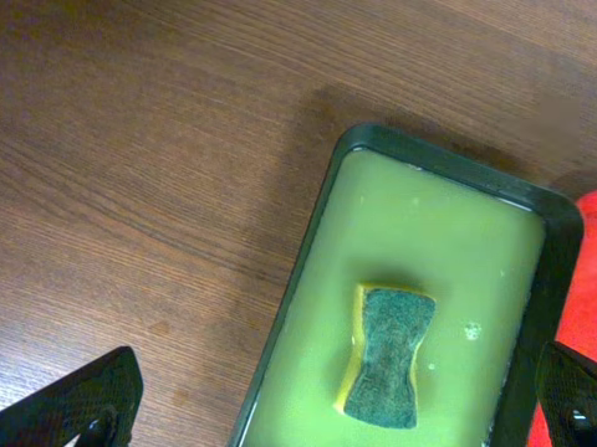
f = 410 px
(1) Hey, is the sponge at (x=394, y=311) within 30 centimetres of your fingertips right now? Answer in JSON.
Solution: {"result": true}
